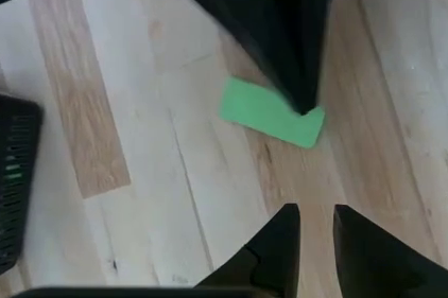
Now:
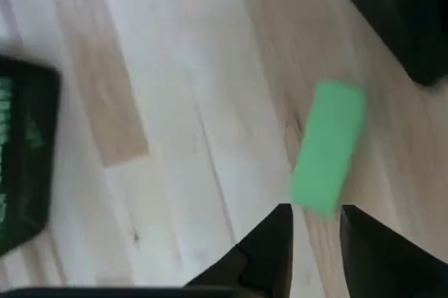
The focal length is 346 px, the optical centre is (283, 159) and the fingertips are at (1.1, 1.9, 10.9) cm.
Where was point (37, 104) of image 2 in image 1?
[19, 138]
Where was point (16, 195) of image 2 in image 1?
out of view
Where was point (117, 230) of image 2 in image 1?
[95, 259]
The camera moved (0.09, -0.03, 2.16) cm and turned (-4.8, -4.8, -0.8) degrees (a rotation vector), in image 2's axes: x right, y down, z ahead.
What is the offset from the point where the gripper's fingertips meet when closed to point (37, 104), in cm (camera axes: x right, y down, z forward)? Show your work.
Same point in image 1: (19, 138)
Lens distortion: small
Corrected for the turn = (19, 138) rotated by (4.8, 4.8, 0.8) degrees = (61, 107)
Disparity in x = 61 − 37 = 24 px
Pixels from centre = 61 − 283 = -222 px
Depth = (focal length × move right − pixels from centre × move ahead) / disparity = (346 × 0.09 − (-222) × 2.16) / 24 = (31.14 − (-479.52)) / 24 = 510.66 / 24 = 21.3 cm
Right of the camera ≈ -15.4 cm
Down from the camera ≈ -3.4 cm
From the fingertips = (right, down, depth) − fingertips = (-15.4, -3.4, 21.3) − (1.1, 1.9, 10.9) = (-16.5, -5.3, 10.4) cm
Between the fingers? no
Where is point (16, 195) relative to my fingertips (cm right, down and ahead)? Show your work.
Same point in image 1: out of view, so can't triangulate
Estimated depth ≈ 22.9 cm
Right of the camera ≈ -18.0 cm
Down from the camera ≈ 2.4 cm
From the fingertips = (right, down, depth) − fingertips = (-18.0, 2.4, 22.9) − (1.1, 1.9, 10.9) = (-19.1, 0.5, 12.0) cm
Between the fingers? no
